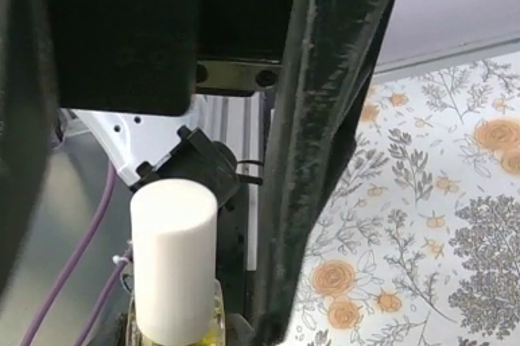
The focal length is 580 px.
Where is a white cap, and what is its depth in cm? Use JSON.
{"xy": [173, 203], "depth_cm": 10.2}
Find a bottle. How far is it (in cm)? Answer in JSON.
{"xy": [177, 342], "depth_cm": 11.4}
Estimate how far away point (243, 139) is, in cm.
67.5
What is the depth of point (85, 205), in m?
0.73
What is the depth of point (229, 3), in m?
0.15
